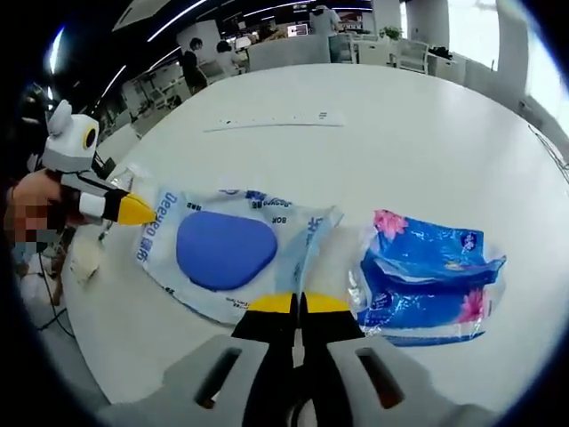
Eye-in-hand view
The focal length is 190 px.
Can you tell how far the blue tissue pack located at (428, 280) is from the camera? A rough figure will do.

about 10 cm

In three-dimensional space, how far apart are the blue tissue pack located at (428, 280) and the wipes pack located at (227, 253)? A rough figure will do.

about 16 cm

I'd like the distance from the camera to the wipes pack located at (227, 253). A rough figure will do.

about 15 cm

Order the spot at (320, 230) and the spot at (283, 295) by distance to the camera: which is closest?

the spot at (283, 295)

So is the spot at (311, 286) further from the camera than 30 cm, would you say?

no

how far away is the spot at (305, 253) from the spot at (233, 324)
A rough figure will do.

about 8 cm

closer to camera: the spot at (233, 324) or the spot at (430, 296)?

the spot at (430, 296)

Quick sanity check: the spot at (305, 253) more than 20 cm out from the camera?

no

